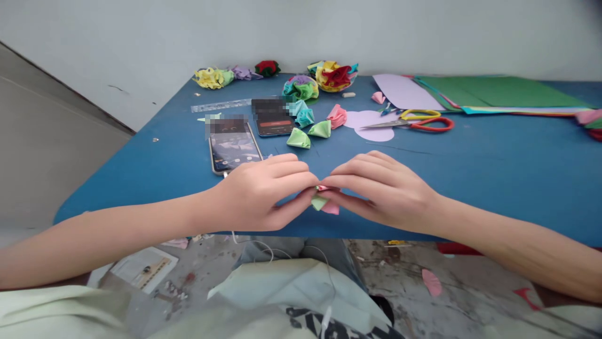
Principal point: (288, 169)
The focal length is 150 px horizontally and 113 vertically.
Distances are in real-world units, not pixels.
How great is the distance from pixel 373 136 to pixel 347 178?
0.234 meters

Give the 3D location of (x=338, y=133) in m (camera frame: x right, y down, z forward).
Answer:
(0.101, -0.097, 0.301)

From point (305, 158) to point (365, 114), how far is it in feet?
0.736

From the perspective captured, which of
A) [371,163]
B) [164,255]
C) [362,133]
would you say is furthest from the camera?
[164,255]

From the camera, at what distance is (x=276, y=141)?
0.281 meters

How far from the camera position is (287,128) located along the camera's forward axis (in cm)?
29.5

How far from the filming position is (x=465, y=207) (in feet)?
0.469

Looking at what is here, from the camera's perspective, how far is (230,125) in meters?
0.292

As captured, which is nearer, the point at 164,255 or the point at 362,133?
the point at 362,133

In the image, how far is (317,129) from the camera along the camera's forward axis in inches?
10.57

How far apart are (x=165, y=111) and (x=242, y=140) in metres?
0.240

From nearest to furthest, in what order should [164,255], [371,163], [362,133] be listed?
[371,163] < [362,133] < [164,255]

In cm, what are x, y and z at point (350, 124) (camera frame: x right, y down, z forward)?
(13.2, -13.0, 32.0)

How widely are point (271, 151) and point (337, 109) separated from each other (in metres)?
0.173

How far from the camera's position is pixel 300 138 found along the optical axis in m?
0.249

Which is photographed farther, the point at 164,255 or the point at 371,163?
the point at 164,255

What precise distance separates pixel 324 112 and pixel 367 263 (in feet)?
3.644

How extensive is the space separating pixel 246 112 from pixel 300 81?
0.156m

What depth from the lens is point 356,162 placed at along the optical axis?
0.415ft

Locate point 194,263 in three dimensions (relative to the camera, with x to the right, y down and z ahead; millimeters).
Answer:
(-535, 707, 844)

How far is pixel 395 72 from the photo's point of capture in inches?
20.53

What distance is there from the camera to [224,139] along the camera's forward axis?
0.268 m
